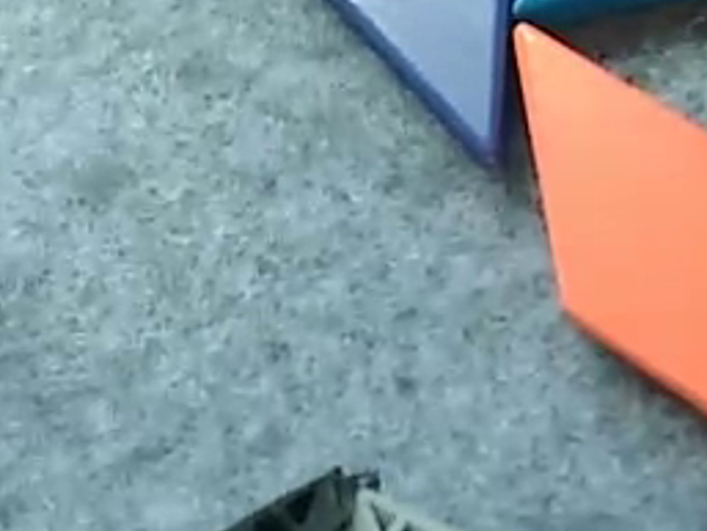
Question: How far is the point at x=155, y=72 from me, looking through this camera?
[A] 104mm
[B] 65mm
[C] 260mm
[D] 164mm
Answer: D

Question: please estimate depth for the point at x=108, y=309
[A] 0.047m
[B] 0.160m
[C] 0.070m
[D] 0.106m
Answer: B

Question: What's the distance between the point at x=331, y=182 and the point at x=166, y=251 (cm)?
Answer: 2.3cm

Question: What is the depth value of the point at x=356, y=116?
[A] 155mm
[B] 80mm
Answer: A

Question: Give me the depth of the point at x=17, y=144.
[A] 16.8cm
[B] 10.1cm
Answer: A

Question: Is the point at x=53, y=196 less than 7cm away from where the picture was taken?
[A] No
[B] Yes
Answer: A

